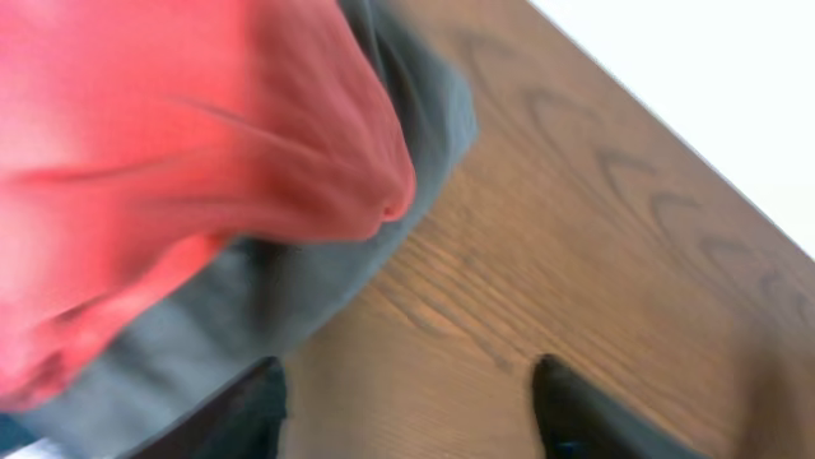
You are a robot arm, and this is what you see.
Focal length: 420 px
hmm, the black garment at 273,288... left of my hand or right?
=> The black garment at 273,288? left.
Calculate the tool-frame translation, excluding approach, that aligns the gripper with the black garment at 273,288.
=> Go 0.066 metres left and 0.041 metres down.
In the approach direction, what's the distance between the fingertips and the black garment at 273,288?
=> 0.096 metres along the approach axis.
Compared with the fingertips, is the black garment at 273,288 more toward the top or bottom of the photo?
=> The black garment at 273,288 is nearer the top of the photo than the fingertips.
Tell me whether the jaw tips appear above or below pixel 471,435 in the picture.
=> The jaw tips appear above pixel 471,435 in the picture.
